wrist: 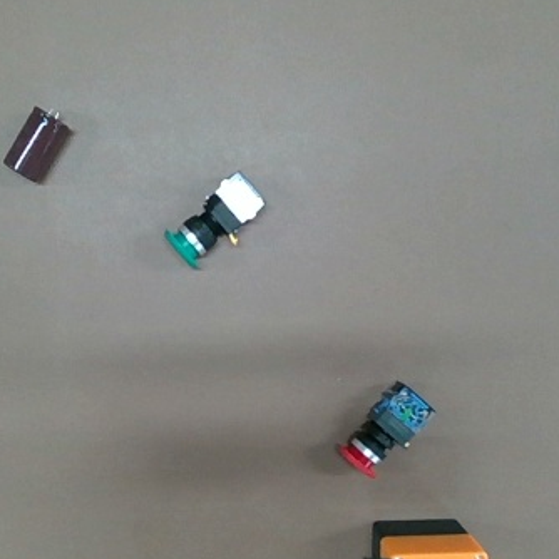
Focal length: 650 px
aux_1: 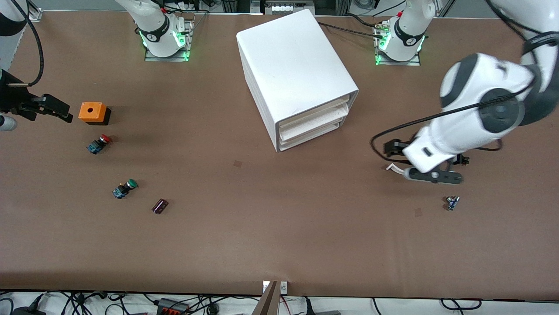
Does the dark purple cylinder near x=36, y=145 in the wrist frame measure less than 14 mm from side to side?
no

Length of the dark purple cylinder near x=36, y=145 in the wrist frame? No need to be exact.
That's around 54 mm.

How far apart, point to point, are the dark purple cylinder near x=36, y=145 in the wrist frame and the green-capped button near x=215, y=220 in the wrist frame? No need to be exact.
Around 149 mm, point to point.

